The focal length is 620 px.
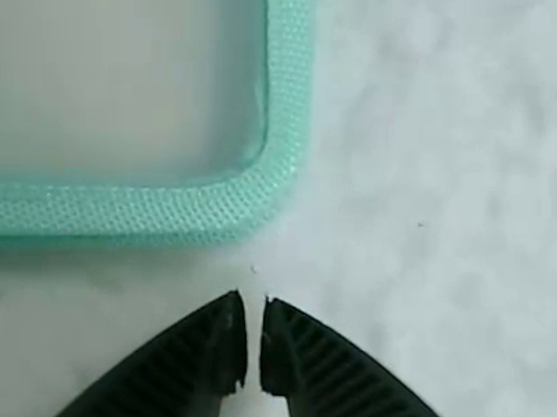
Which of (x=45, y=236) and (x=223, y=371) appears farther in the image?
(x=45, y=236)

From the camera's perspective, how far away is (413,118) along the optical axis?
155 millimetres

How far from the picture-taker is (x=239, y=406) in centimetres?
14.0

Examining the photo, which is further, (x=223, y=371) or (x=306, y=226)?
(x=306, y=226)

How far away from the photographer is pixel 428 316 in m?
0.15

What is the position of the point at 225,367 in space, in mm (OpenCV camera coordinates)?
(-10, 31, 122)

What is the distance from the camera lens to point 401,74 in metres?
0.16

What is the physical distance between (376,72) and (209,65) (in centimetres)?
3.9

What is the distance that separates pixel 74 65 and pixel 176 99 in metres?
0.03

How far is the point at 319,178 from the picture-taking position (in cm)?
14.5

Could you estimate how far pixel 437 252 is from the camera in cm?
15.0

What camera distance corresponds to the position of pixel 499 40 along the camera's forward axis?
0.517ft

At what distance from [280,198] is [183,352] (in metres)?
0.05

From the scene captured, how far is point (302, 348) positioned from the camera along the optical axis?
116 mm

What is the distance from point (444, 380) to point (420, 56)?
0.08 meters

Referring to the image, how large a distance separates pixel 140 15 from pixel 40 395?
0.09 meters

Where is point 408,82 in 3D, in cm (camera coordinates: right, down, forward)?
(3.2, -3.1, 15.6)

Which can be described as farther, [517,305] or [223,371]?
[517,305]

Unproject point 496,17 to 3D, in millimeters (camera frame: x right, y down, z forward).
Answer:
(55, -48, 159)

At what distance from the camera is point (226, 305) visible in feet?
0.42

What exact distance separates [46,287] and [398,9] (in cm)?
10.9
